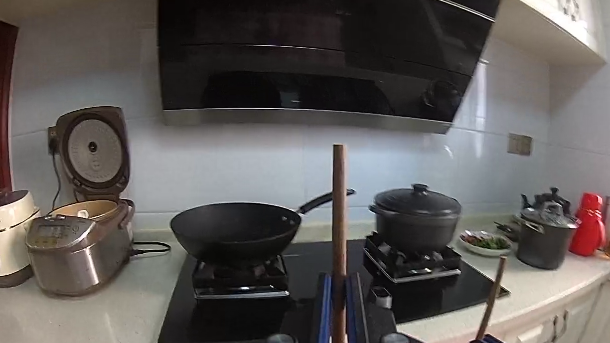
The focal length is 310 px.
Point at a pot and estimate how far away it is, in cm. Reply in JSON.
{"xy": [415, 220], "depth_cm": 70.3}
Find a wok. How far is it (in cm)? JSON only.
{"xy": [246, 229], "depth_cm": 78.4}
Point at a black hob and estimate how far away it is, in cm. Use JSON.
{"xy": [208, 321], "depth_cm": 52.8}
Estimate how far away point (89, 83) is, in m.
0.679
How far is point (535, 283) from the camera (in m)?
0.722
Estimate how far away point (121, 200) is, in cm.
75.2
